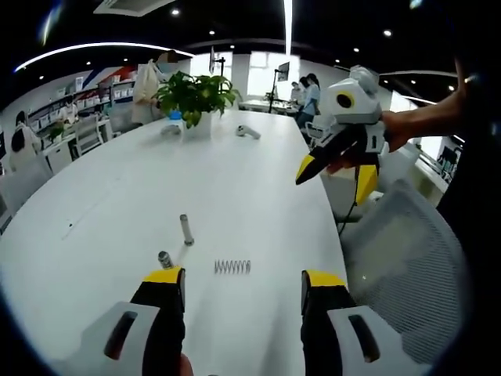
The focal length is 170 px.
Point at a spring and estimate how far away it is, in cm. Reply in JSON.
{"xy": [233, 266], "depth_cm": 22.8}
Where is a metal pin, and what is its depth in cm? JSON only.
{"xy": [189, 239], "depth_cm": 24.7}
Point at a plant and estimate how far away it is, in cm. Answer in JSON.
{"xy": [192, 95], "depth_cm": 57.8}
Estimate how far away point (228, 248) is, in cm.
25.5
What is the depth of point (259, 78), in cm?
432.8
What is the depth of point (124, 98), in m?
3.48
